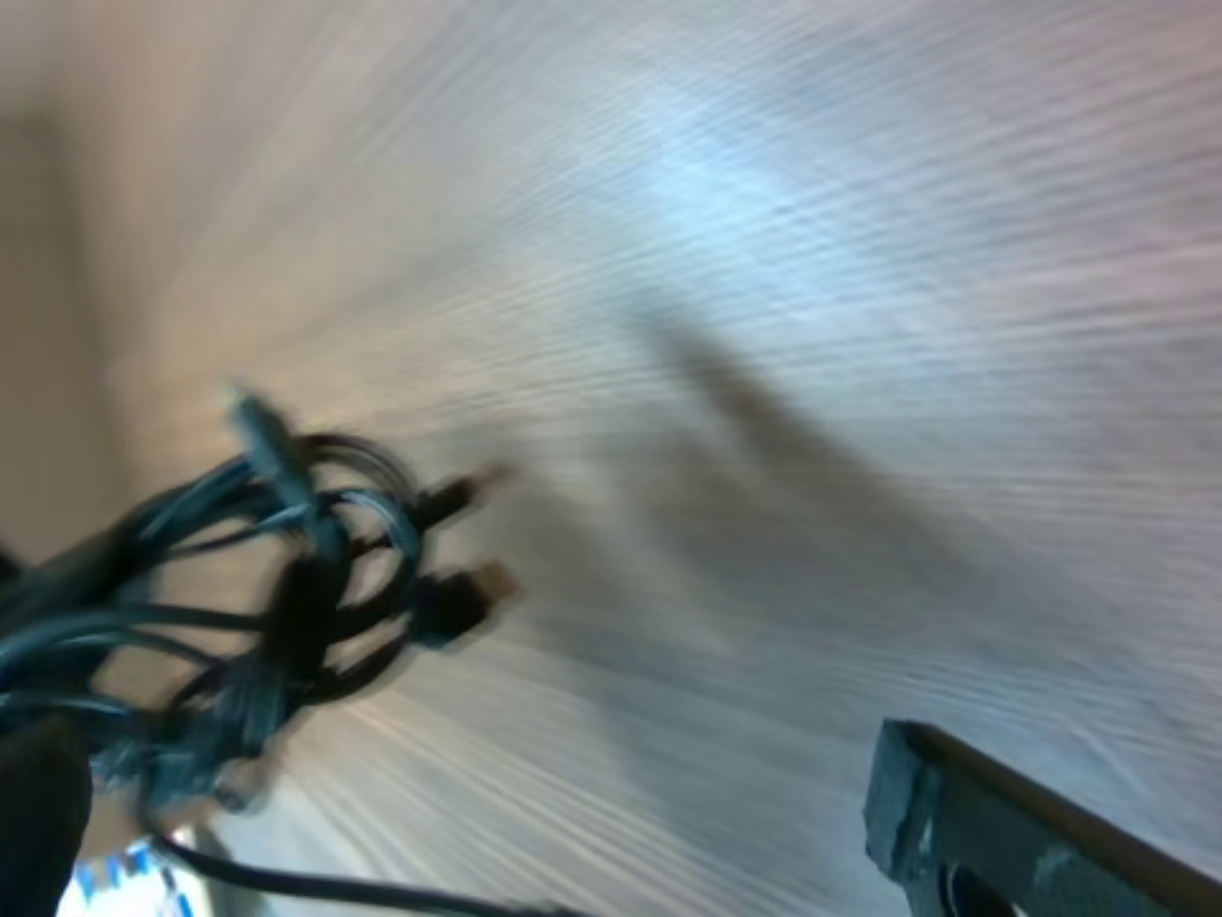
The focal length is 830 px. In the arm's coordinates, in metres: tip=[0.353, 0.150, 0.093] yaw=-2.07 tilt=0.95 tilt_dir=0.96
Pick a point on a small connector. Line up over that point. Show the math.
Small connector: pixel (462, 597)
Where the gripper would land: (950, 536)
Gap right in the image ~ -0.065 m
Gap up in the image ~ -0.022 m
Image right, in the arm's axes = (cos(yaw), sin(yaw)) = (cos(-2.07), sin(-2.07)) = (-0.479, -0.878)
Image up, in the arm's axes = (-sin(yaw), cos(yaw)) = (0.878, -0.479)
Move = gap right * image right + gap up * image up = -0.065 * (-0.479, -0.878) + (-0.022) * (0.878, -0.479) = (0.012, 0.068) m
New position = tip + move = (0.353, 0.150) + (0.012, 0.068) = (0.365, 0.218) m
Distance to move = sqrt(0.012**2 + 0.068**2) = 0.069 m
Already lined up (within 0.02 m)? 0.069 >= 0.02, so no
